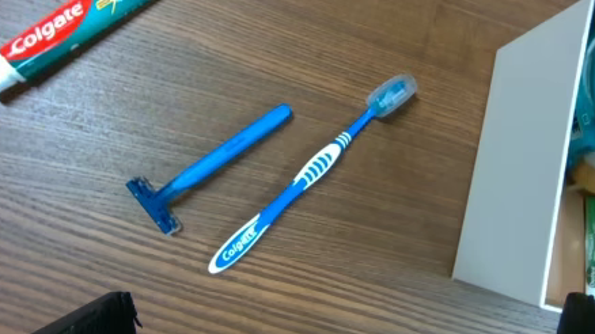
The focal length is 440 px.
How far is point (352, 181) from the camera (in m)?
0.315
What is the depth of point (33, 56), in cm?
25.9
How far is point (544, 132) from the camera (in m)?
0.263
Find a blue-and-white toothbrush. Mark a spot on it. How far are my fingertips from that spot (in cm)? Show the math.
Where the fingertips would meet: at (345, 314), depth ≈ 9.5 cm
Blue-and-white toothbrush: at (395, 91), depth ≈ 30.9 cm
Ahead = object depth - fingertip depth = 30.9 - 9.5 = 21.4 cm
Right of the fingertips ≈ 3.3 cm
Down from the fingertips ≈ -8.1 cm
Total distance = sqrt(ahead^2 + right^2 + down^2) = sqrt(21.4^2 + 3.3^2 + (-8.1)^2) = 23.1 cm
